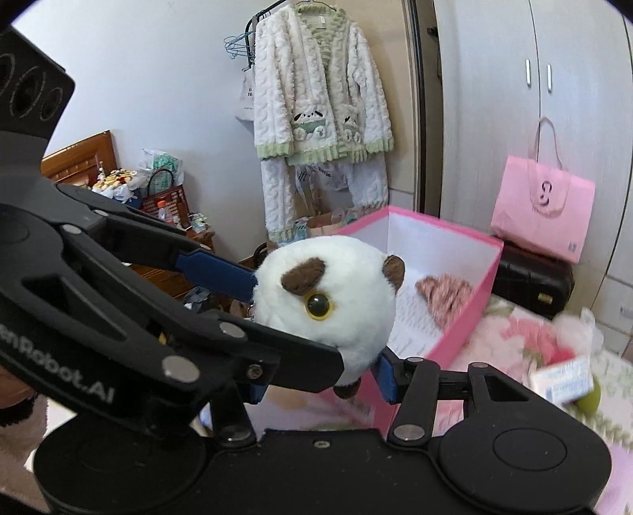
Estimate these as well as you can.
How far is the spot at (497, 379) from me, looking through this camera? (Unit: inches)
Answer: 3.1
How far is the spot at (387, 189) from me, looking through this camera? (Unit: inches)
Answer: 51.5
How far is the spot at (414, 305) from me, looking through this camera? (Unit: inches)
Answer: 16.7
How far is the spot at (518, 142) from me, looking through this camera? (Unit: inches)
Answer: 28.3
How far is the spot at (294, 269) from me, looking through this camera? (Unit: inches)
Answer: 4.3
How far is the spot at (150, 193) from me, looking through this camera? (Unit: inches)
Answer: 44.8
